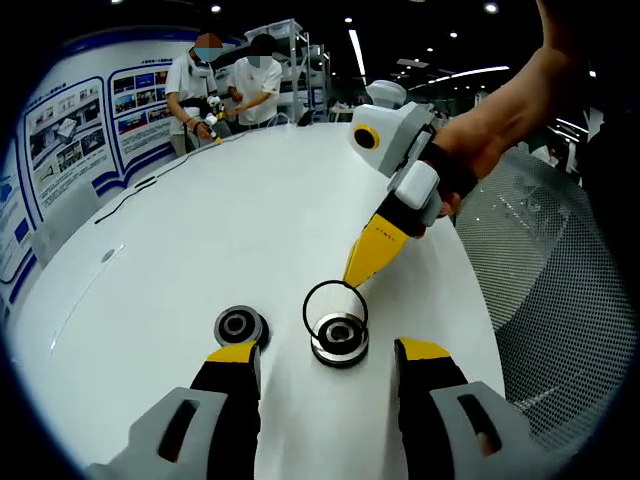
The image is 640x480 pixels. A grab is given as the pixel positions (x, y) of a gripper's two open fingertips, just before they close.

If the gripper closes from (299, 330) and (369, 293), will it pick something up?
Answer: Yes

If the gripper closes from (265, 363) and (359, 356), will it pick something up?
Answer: No

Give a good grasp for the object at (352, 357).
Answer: [[288, 320], [380, 308]]

